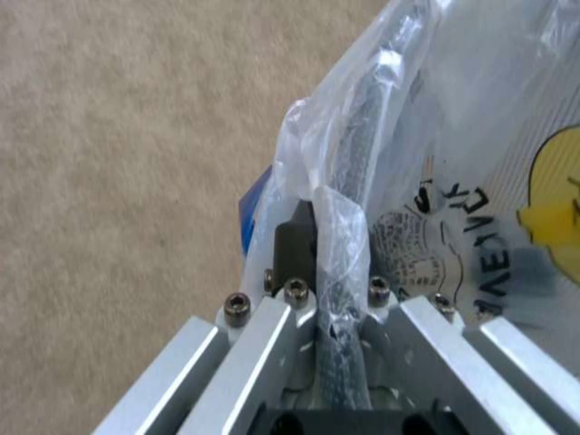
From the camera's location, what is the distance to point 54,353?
36.5cm

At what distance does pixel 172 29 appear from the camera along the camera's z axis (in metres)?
0.551

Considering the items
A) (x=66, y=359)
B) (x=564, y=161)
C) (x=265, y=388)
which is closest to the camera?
(x=265, y=388)

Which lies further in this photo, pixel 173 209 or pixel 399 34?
pixel 173 209

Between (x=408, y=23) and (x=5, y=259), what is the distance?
51.2cm

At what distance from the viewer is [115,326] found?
0.390m

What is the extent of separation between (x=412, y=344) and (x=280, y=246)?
56mm

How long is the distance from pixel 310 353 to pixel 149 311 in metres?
0.371

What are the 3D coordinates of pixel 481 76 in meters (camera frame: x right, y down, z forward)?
(0.126, -0.070, 0.188)

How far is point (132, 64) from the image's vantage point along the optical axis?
0.504 metres

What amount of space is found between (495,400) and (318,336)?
5.1 centimetres

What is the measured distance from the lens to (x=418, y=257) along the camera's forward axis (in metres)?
0.253

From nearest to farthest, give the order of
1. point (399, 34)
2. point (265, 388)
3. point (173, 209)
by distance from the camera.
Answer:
point (265, 388), point (399, 34), point (173, 209)

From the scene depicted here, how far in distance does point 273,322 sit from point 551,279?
23.1cm

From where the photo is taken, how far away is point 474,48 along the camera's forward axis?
0.179 m

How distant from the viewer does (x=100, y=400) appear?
36.1 cm

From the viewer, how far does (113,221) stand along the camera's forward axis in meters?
0.421

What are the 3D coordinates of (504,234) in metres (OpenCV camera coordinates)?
(0.166, 0.009, 0.223)

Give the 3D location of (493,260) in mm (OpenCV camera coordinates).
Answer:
(163, 25, 231)

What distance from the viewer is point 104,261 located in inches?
15.97

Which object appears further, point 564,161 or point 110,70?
point 110,70

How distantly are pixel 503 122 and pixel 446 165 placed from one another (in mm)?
41

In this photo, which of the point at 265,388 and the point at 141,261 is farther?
the point at 141,261
